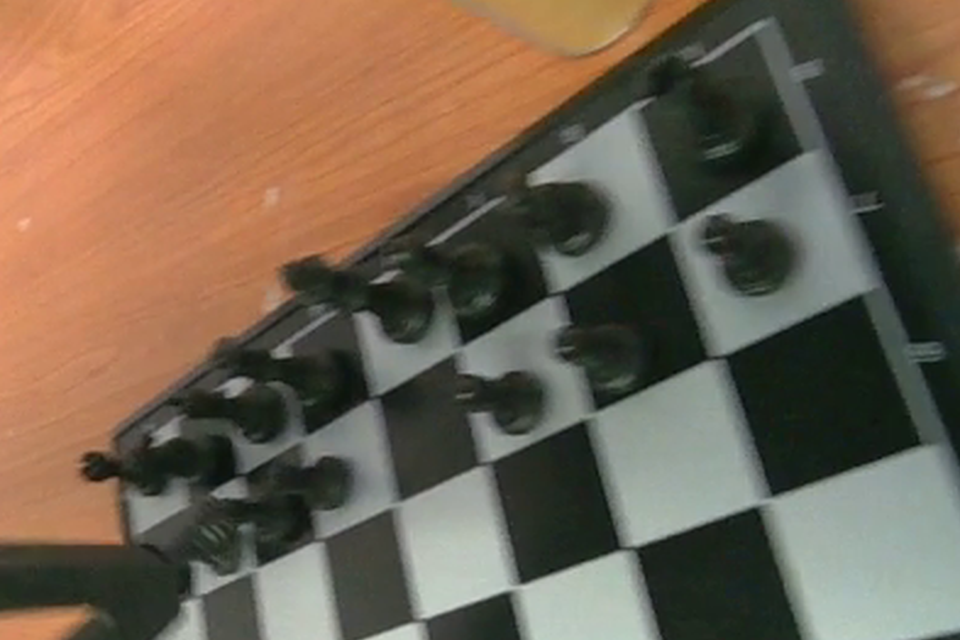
### Could you tell me the width of the small black pawn @ [756, 252], in mm? No need to be exact.
16 millimetres

### What's the distance to the small black pawn @ [756, 252] from the camera position?
[A] 110 millimetres [B] 185 millimetres
[B]

### The board @ [809, 550] is how far from the small black pawn @ [756, 252]?
[A] 89 millimetres [B] 58 millimetres
[B]

